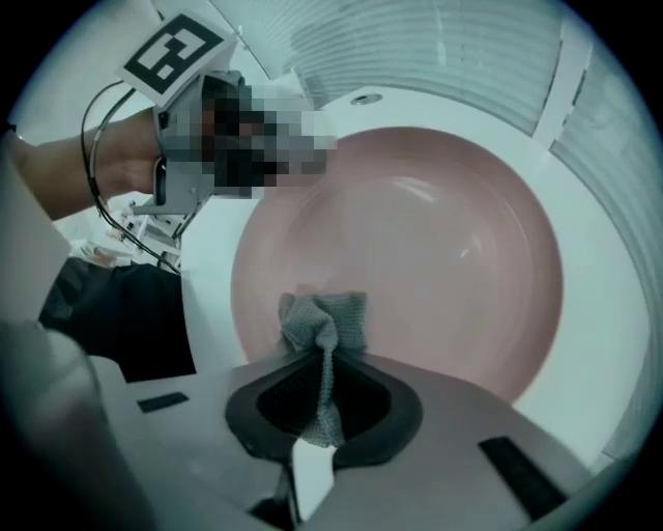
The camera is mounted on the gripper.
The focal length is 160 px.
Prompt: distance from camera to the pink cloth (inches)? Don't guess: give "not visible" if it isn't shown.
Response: not visible

Prompt: Point to the cloth, then give the depth in inches. Don't guess: give "not visible" if it isn't shown.
Response: (325, 322), 4.3 inches

Prompt: Find the distance between the spot at pixel (386, 171) and the camera. In inches, please.
Response: Roughly 5.5 inches

Prompt: How much distance separates the camera from the spot at pixel (453, 150) (inches)?
Response: Roughly 4.0 inches

